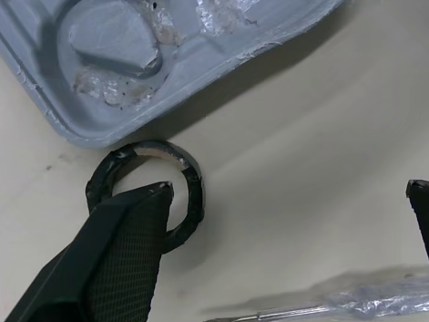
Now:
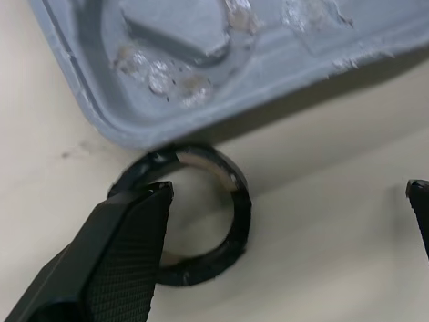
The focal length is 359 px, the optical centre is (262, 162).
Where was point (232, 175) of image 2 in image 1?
[181, 159]
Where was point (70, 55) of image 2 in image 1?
[36, 86]
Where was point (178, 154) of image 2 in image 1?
[136, 149]
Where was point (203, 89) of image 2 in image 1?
[148, 95]
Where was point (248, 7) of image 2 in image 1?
[171, 25]
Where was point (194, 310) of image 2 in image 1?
[173, 276]
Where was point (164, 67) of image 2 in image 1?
[114, 84]
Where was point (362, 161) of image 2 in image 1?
[287, 131]
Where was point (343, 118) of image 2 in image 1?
[266, 99]
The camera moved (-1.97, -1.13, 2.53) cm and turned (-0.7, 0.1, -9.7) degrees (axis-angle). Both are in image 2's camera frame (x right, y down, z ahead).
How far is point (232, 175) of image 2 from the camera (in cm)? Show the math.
In image 1: (181, 159)
Lens distortion: small
Without the rotation = (181, 159) rotated by (0.7, -0.1, 9.7) degrees = (182, 141)
Parallax in x = 182 - 232 = -50 px
Pixels from centre = 182 - 262 = -80 px
Depth = (focal length * move right - pixels from centre * move ahead) / parallax = (359 * (-1.97) - (-80) * 2.53) / (-50) = (-707.23 - (-202.4)) / (-50) = -504.83 / (-50) = 10.1 cm
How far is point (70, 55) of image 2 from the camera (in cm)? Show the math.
In image 1: (36, 86)
Lens distortion: small
Without the rotation = (36, 86) rotated by (0.7, -0.1, 9.7) degrees = (51, 44)
Parallax in x = 51 - 70 = -19 px
Pixels from centre = 51 - 262 = -211 px
Depth = (focal length * move right - pixels from centre * move ahead) / parallax = (359 * (-1.97) - (-211) * 2.53) / (-19) = (-707.23 - (-533.83)) / (-19) = -173.4 / (-19) = 9.1 cm
